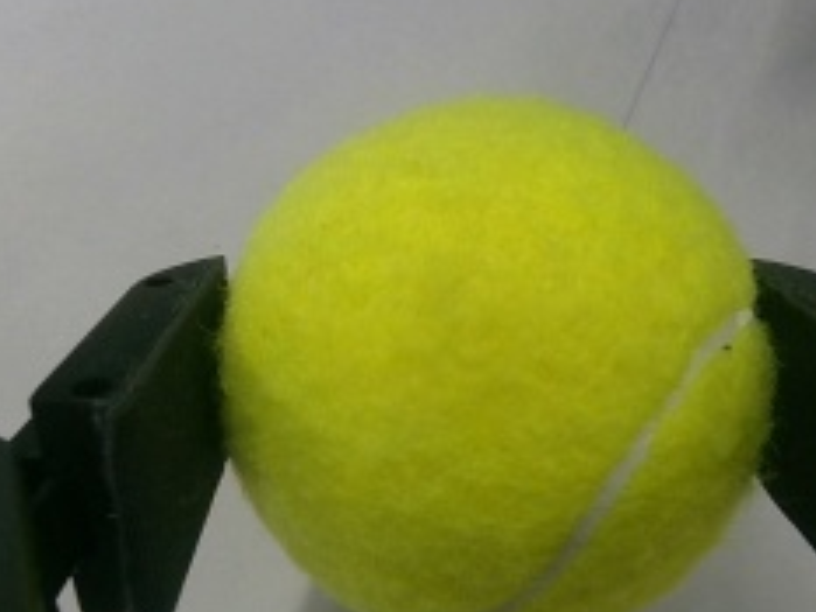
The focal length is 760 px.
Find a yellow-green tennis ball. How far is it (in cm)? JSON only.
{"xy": [499, 372], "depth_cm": 7.7}
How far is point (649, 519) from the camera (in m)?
0.081
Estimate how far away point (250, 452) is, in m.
0.092
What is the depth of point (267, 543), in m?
0.148
